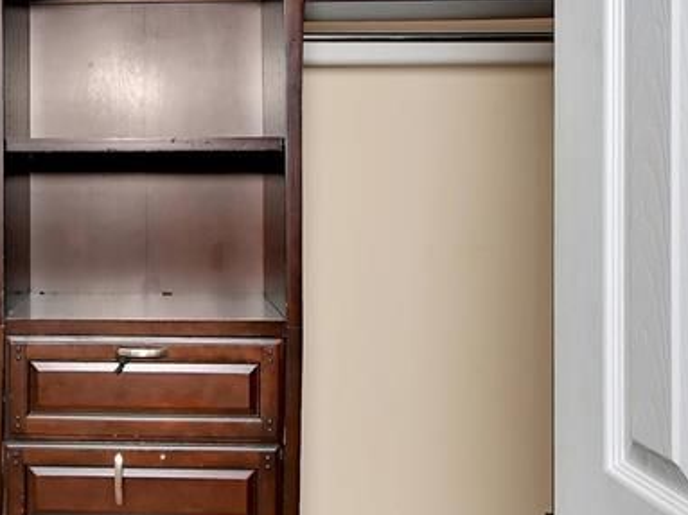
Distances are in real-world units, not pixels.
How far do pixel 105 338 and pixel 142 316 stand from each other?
0.33 ft

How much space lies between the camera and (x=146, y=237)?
2.58m

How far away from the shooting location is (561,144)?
111cm

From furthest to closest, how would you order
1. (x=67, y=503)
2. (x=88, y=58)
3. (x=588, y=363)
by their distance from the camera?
(x=88, y=58)
(x=67, y=503)
(x=588, y=363)

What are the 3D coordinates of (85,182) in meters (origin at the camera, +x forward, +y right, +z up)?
(2.54, -0.70, 0.21)

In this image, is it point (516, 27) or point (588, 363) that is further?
point (516, 27)

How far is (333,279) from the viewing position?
2725 millimetres

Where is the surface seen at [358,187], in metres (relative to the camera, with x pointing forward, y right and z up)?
(2.72, 0.03, 0.19)

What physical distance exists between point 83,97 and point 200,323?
0.79 m

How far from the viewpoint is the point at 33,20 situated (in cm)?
248

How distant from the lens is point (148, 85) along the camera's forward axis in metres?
2.56

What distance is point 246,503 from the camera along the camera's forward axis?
219cm

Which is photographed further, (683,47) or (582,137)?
(582,137)

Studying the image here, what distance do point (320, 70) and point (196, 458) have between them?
112 centimetres

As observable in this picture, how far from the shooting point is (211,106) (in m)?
2.59

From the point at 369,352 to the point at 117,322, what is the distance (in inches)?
33.6

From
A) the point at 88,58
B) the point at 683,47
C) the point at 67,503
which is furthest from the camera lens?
the point at 88,58

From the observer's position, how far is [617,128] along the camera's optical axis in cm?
97

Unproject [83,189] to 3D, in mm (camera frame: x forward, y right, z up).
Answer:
(2540, -707, 186)

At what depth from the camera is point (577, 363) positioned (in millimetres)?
1060

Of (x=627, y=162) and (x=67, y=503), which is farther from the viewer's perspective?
(x=67, y=503)

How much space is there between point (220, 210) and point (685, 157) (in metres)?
1.85

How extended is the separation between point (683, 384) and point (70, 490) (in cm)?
160
